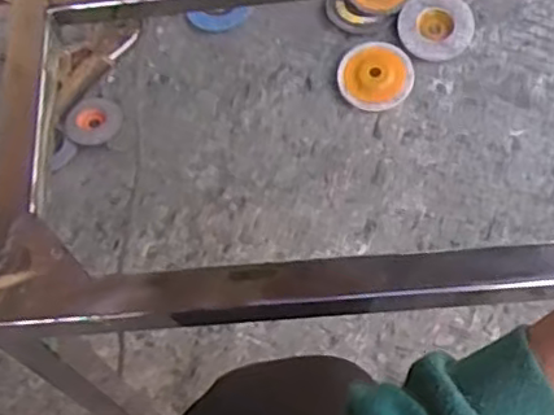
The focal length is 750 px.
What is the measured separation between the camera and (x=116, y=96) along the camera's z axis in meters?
1.010

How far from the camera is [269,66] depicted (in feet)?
3.284

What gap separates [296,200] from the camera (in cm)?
92.3

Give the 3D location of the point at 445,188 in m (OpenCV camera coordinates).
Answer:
(0.205, -0.023, 0.905)

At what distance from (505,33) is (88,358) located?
66.2cm

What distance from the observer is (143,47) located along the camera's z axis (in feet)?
3.401

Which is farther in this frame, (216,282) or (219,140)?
(219,140)

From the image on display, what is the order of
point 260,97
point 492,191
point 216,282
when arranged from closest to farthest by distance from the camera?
point 216,282
point 492,191
point 260,97

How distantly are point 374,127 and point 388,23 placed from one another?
146mm

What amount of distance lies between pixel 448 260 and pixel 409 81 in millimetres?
615

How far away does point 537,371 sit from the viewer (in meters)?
0.245

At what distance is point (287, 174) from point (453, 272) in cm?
56.2

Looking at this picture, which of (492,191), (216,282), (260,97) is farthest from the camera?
(260,97)

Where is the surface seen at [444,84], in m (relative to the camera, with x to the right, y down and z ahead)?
(0.216, -0.159, 0.962)

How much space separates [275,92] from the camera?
0.989 m

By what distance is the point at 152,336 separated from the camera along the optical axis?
87.0 cm

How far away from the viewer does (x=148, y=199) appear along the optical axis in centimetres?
93.2

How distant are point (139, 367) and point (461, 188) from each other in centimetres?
43.8

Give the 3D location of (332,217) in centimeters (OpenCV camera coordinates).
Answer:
(6.8, 1.2, 90.8)

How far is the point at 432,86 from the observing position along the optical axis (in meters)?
0.963

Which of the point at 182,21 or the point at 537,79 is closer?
the point at 537,79

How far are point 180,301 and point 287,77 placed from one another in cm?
63.6
